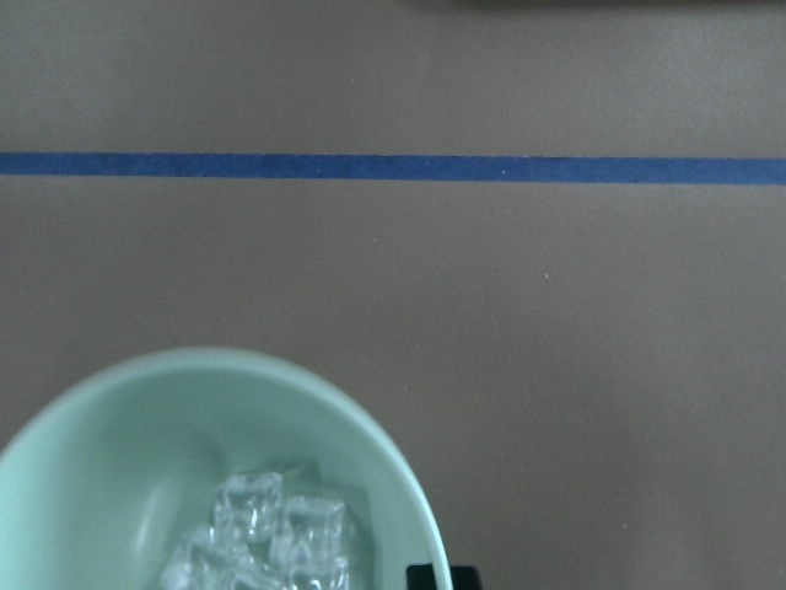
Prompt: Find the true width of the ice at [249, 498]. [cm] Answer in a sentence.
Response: It's about 2.1 centimeters across.

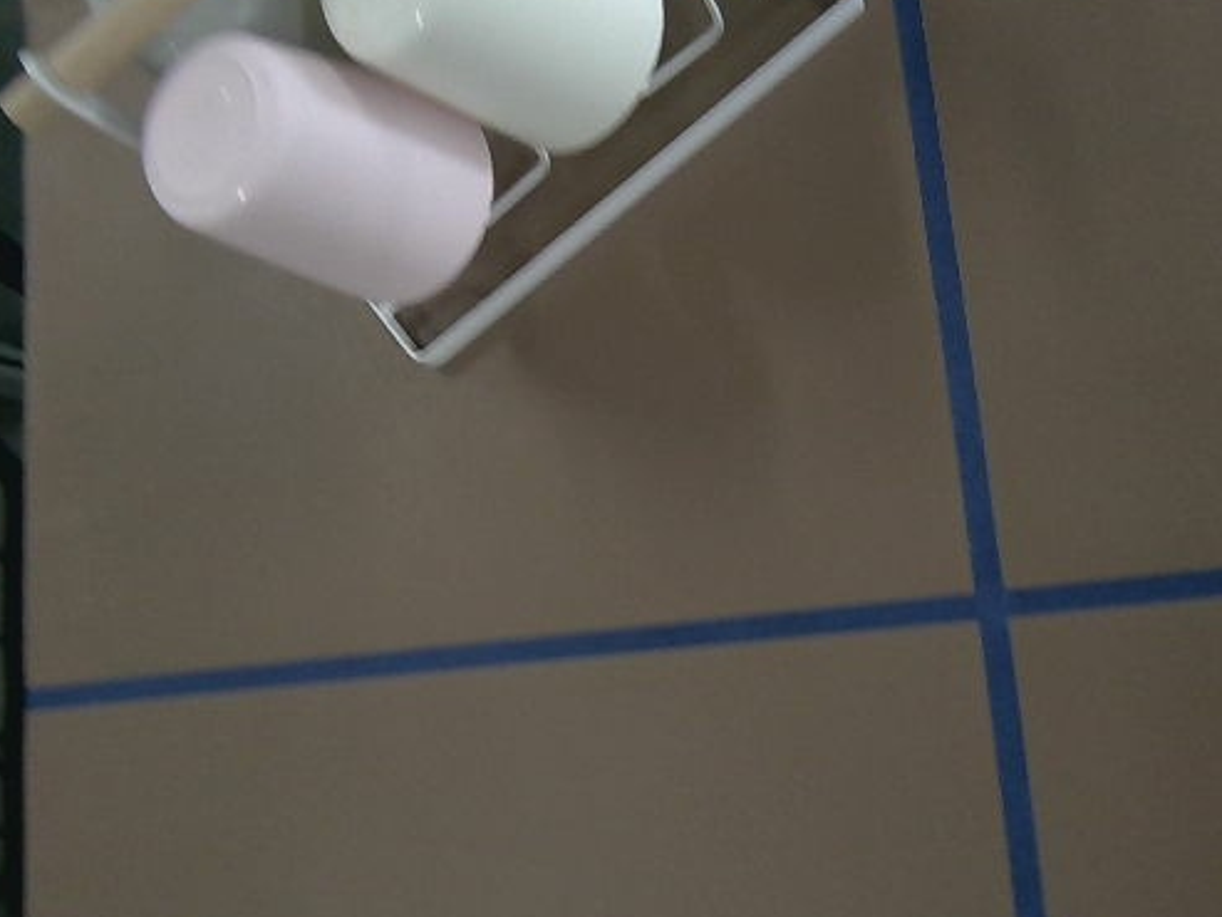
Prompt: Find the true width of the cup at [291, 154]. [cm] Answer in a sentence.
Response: It's about 6.1 centimeters across.

